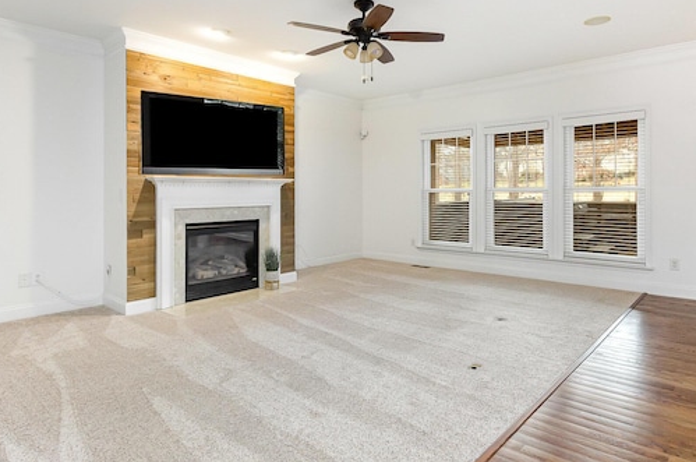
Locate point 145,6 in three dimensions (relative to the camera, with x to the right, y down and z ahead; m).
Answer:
(-1.76, -1.96, 4.26)

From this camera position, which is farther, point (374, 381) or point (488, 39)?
point (488, 39)

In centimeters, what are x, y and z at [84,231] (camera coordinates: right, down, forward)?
(-284, 1, 518)

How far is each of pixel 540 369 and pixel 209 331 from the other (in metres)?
2.78

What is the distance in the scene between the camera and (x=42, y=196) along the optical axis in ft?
16.1

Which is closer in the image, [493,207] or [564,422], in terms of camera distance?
[564,422]

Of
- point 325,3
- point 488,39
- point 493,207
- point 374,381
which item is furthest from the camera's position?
point 493,207

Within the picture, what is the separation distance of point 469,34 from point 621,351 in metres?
3.38

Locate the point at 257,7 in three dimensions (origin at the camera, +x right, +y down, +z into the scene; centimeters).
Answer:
(-80, -197, 425)

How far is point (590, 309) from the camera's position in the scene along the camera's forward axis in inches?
185

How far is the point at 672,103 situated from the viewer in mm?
5180

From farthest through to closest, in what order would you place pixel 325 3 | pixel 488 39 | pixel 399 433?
pixel 488 39, pixel 325 3, pixel 399 433

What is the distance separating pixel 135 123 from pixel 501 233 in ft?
16.2

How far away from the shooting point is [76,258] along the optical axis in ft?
16.8

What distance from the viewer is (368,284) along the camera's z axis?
20.1ft

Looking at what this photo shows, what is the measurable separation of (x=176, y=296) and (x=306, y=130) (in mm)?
3471

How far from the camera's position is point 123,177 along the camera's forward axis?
4.95 metres

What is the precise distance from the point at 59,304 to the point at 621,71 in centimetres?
691

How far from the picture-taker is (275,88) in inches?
246

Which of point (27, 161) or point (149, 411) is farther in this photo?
point (27, 161)

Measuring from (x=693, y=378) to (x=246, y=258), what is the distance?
4.75 m

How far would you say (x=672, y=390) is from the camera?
9.06 ft

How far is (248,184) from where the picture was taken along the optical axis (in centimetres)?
585
